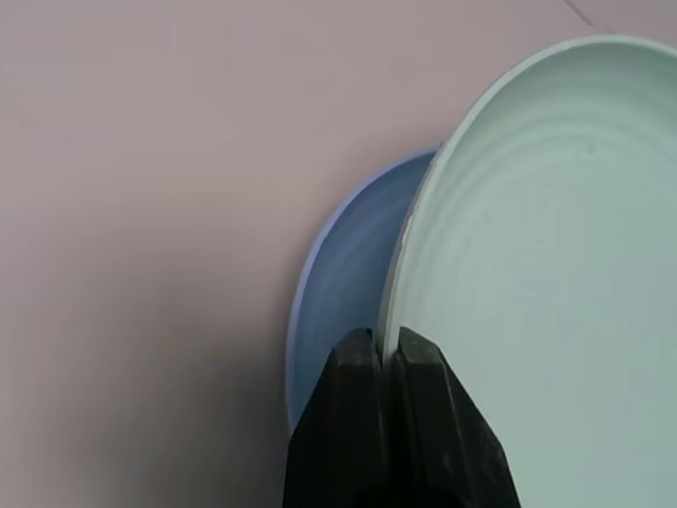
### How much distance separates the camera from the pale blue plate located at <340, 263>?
19.9 centimeters

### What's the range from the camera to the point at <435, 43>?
27.8 centimeters

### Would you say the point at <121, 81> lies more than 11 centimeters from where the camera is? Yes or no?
yes

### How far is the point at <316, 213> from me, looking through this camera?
21.4 centimeters

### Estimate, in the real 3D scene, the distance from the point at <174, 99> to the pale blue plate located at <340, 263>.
8.7 centimeters

